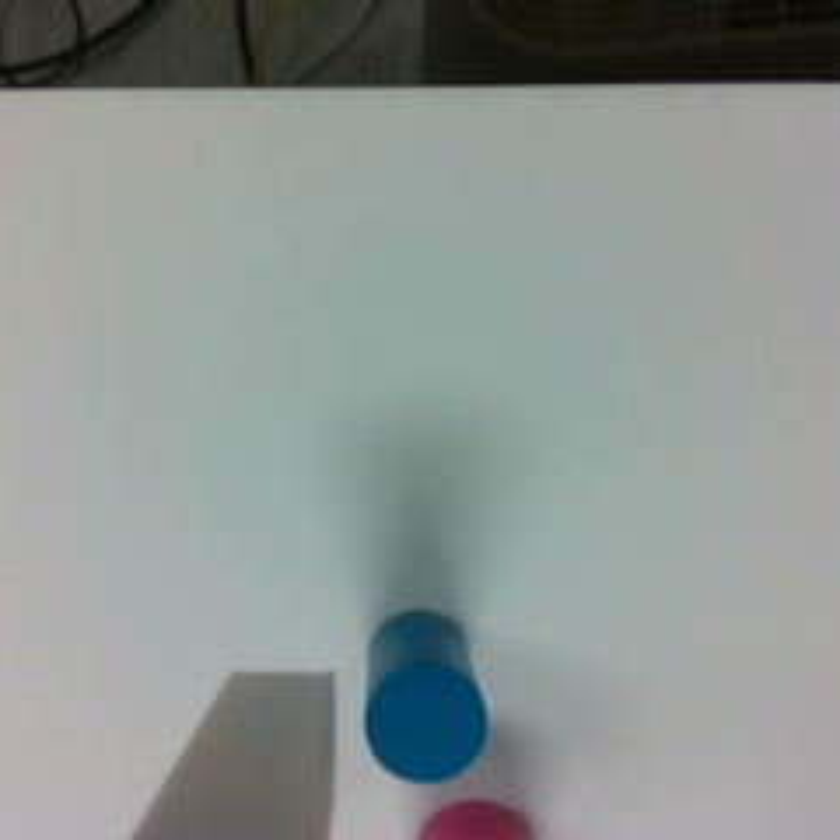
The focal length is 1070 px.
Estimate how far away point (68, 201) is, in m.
0.303
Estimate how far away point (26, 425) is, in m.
0.304
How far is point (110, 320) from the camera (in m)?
0.304
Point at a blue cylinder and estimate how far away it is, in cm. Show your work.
Pixel: (425, 708)
Edge pixels: (369, 696), (481, 696)
Apparent span = 481 − 369 = 112 px
Actual span ≈ 2.6 cm
Distance from the camera = focal length × actual span / apparent span = 1070 × 2.6 / 112 = 24.8 cm
